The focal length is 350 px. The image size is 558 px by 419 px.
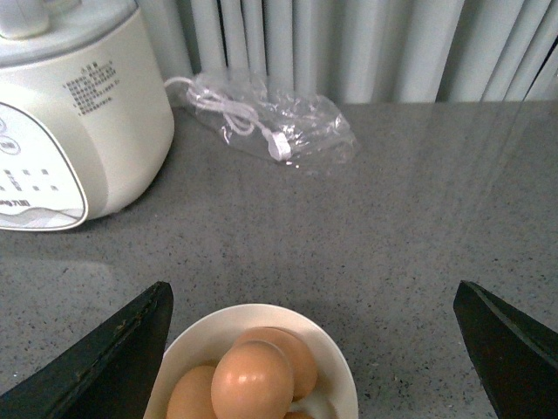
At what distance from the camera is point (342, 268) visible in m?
0.308

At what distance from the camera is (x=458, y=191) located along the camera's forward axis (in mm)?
380

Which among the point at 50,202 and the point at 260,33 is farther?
the point at 260,33

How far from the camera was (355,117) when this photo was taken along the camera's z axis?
50.6cm

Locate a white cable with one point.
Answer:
[268,133]

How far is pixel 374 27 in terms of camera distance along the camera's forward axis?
0.459m

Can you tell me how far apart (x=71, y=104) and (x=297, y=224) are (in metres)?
0.219

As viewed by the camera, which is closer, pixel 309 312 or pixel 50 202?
pixel 309 312

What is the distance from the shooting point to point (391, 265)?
30.9cm

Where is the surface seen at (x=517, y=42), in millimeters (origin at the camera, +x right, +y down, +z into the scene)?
(324, -234, 470)

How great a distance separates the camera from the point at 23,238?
1.136ft

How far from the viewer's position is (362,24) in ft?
1.516

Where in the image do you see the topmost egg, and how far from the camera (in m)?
[254,384], 0.164 m

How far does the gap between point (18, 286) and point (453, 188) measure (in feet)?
1.445

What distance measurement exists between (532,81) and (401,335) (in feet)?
1.579

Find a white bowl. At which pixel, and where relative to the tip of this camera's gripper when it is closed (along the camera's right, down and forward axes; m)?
[327,367], offset (0.021, 0.071, 0.110)

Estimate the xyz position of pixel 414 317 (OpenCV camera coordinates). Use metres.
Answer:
(0.106, 0.081, 0.271)

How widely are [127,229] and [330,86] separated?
367mm

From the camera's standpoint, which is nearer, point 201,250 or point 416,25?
point 201,250

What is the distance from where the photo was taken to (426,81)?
51.2 centimetres
